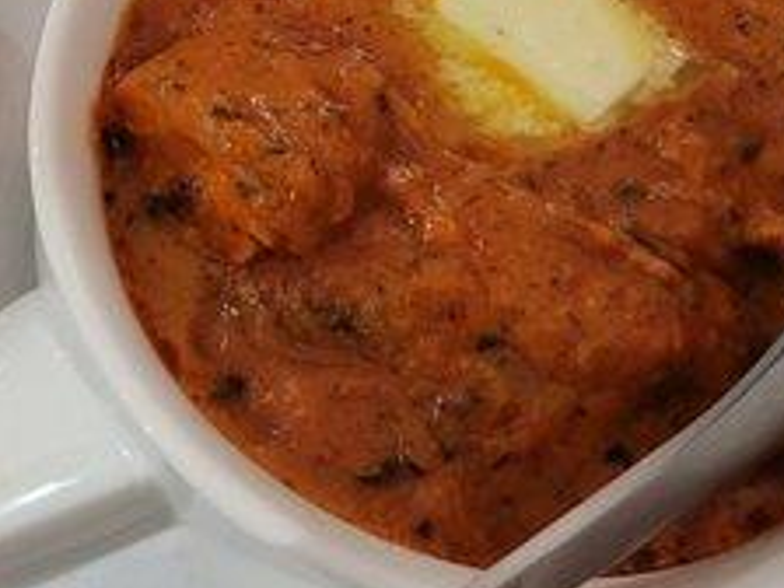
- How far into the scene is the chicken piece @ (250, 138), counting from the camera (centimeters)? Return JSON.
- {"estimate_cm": 33.6}
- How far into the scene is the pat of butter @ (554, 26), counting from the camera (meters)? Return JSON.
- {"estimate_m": 0.353}
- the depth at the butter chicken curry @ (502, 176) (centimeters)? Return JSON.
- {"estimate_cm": 34.2}
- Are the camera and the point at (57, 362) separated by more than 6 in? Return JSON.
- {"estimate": true}
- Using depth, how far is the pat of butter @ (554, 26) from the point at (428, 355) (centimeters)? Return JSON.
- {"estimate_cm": 5.1}
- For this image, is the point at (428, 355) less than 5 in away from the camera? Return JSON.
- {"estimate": false}
